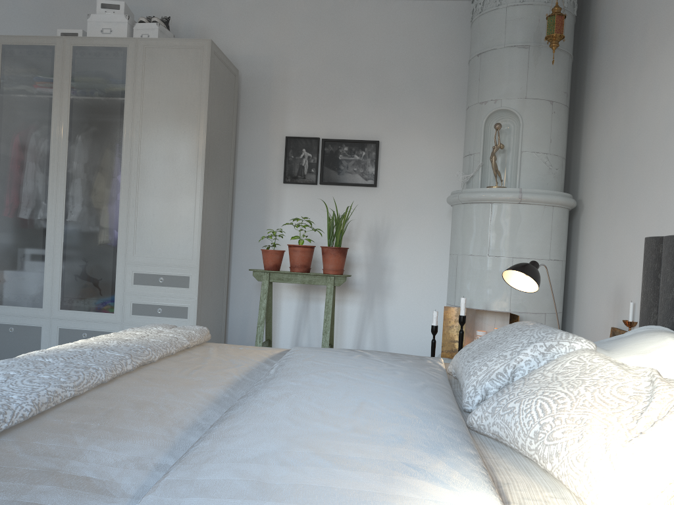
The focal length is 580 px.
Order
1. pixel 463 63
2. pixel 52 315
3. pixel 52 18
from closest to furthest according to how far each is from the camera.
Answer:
pixel 52 315
pixel 463 63
pixel 52 18

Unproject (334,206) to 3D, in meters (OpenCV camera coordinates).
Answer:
(-0.02, -0.42, 4.25)

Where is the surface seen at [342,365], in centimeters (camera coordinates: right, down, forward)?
(2, 28, 158)

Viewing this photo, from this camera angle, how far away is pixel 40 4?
14.7 ft

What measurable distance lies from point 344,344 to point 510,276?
77.8 inches

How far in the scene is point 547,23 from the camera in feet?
10.6

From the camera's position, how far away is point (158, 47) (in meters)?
3.60

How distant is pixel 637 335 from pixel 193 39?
300 centimetres

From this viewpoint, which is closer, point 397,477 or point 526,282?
point 397,477

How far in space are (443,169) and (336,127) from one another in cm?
83

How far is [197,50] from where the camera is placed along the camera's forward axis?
3581 mm

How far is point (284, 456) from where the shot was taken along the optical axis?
3.19 ft

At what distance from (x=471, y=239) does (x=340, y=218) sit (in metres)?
0.83

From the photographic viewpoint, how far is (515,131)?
3.48 m

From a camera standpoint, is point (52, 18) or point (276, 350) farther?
point (52, 18)

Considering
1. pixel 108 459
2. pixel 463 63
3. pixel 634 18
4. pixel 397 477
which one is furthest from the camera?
pixel 463 63

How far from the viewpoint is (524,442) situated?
1.13 metres

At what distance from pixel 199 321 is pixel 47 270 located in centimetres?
103

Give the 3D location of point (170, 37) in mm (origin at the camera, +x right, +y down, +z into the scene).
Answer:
(-1121, -1520, 3921)

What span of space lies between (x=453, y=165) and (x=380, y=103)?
69cm

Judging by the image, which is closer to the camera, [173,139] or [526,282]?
[526,282]

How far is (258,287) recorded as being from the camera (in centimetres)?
432

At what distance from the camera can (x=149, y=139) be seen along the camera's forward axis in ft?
11.9
